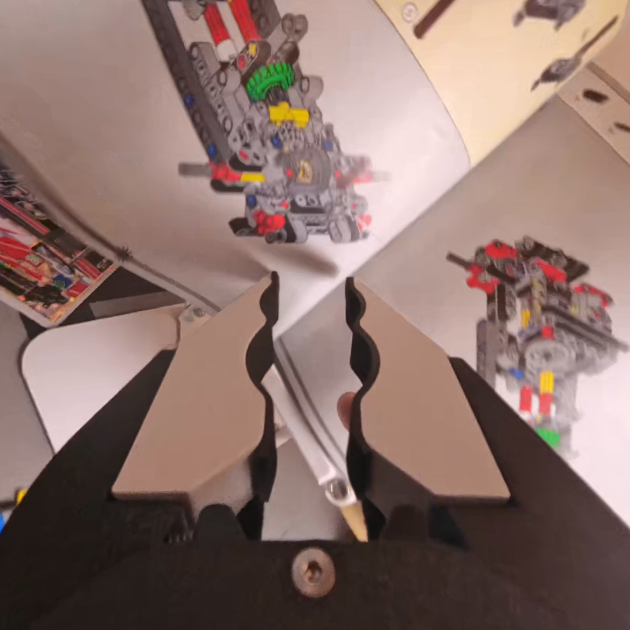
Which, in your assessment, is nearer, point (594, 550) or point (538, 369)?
point (594, 550)

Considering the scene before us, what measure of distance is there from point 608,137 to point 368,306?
0.452ft

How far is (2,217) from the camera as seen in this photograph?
0.991 feet

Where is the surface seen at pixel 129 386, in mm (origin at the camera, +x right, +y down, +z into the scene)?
(-42, 16, 84)

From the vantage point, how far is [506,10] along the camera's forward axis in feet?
0.397

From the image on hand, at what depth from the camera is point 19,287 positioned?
284 millimetres

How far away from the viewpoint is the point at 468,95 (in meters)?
0.135

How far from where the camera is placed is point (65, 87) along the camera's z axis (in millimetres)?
116

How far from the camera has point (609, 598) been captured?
0.051 meters

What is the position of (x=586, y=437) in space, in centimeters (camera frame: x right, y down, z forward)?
(12.2, 5.5, 16.5)

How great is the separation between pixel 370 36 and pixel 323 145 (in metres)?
0.035

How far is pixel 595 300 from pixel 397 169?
103mm

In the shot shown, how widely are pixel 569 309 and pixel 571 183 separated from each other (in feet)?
0.179

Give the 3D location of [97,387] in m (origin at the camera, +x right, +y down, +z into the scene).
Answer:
(-0.166, 0.055, 0.283)

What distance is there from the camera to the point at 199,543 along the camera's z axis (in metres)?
0.053

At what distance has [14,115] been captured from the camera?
117 millimetres

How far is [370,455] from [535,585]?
3.0 centimetres

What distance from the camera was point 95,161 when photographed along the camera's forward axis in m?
0.127

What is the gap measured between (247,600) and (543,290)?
166 millimetres
